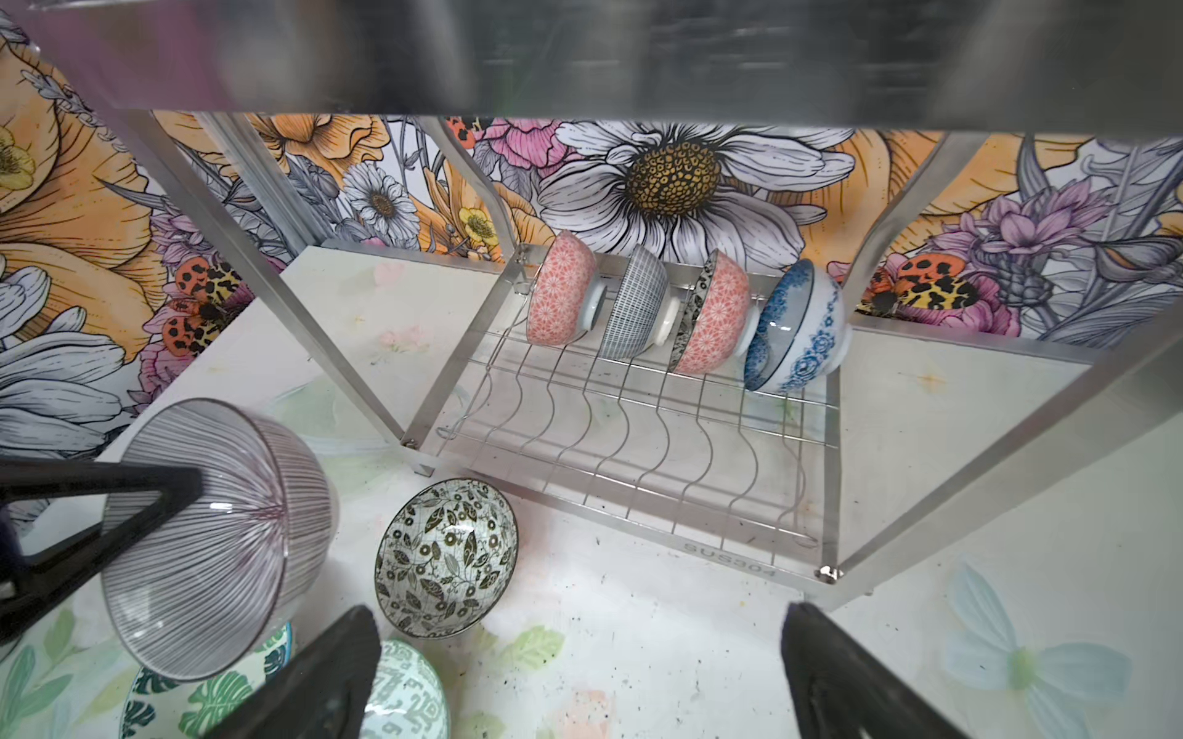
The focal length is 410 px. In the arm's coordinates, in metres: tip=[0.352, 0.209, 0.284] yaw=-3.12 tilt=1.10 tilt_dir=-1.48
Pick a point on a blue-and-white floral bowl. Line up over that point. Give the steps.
Blue-and-white floral bowl: at (798, 347)
Going straight down, the gripper lands at: (625, 684)
Error right in the image: about 0.157 m
Error up in the image: about 0.201 m
Image right, in the arm's axes = (cos(yaw), sin(yaw)) = (cos(-3.12), sin(-3.12)) = (-1.000, -0.022)
Image up, in the arm's axes = (-sin(yaw), cos(yaw)) = (0.022, -1.000)
Move = error right * image right + error up * image up = 0.157 * (-1.000, -0.022) + 0.201 * (0.022, -1.000) = (-0.153, -0.204) m
New position = tip + move = (0.352, 0.209) + (-0.153, -0.204) = (0.199, 0.005) m
Distance to move = sqrt((-0.153)^2 + (-0.204)^2) = 0.255 m
Lined up to begin with (within 0.02 m)? 0.255 >= 0.02, so no
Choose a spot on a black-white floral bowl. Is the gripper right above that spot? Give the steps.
Black-white floral bowl: at (445, 563)
Going straight down, the gripper lands at: (625, 684)
Error right in the image: about -0.154 m
Error up in the image: about 0.088 m
Image right, in the arm's axes = (cos(yaw), sin(yaw)) = (cos(-3.12), sin(-3.12)) = (-1.000, -0.022)
Image up, in the arm's axes = (-sin(yaw), cos(yaw)) = (0.022, -1.000)
Move = error right * image right + error up * image up = -0.154 * (-1.000, -0.022) + 0.088 * (0.022, -1.000) = (0.156, -0.085) m
New position = tip + move = (0.352, 0.209) + (0.156, -0.085) = (0.508, 0.124) m
Distance to move = sqrt(0.156^2 + (-0.085)^2) = 0.178 m
Lined up (within 0.02 m)? 0.178 >= 0.02, so no
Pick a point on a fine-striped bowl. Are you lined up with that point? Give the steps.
Fine-striped bowl: at (211, 581)
Going straight down, the gripper lands at: (625, 684)
Error right in the image: about -0.205 m
Error up in the image: about 0.039 m
Image right, in the arm's axes = (cos(yaw), sin(yaw)) = (cos(-3.12), sin(-3.12)) = (-1.000, -0.022)
Image up, in the arm's axes = (-sin(yaw), cos(yaw)) = (0.022, -1.000)
Move = error right * image right + error up * image up = -0.205 * (-1.000, -0.022) + 0.039 * (0.022, -1.000) = (0.206, -0.034) m
New position = tip + move = (0.352, 0.209) + (0.206, -0.034) = (0.558, 0.175) m
Distance to move = sqrt(0.206^2 + (-0.034)^2) = 0.209 m
Lined up (within 0.02 m)? 0.209 >= 0.02, so no
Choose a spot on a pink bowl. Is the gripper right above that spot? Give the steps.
Pink bowl: at (569, 265)
Going straight down, the gripper lands at: (625, 684)
Error right in the image: about -0.024 m
Error up in the image: about 0.306 m
Image right, in the arm's axes = (cos(yaw), sin(yaw)) = (cos(-3.12), sin(-3.12)) = (-1.000, -0.022)
Image up, in the arm's axes = (-sin(yaw), cos(yaw)) = (0.022, -1.000)
Move = error right * image right + error up * image up = -0.024 * (-1.000, -0.022) + 0.306 * (0.022, -1.000) = (0.031, -0.305) m
New position = tip + move = (0.352, 0.209) + (0.031, -0.305) = (0.383, -0.096) m
Distance to move = sqrt(0.031^2 + (-0.305)^2) = 0.307 m
Lined up (within 0.02 m)? 0.307 >= 0.02, so no
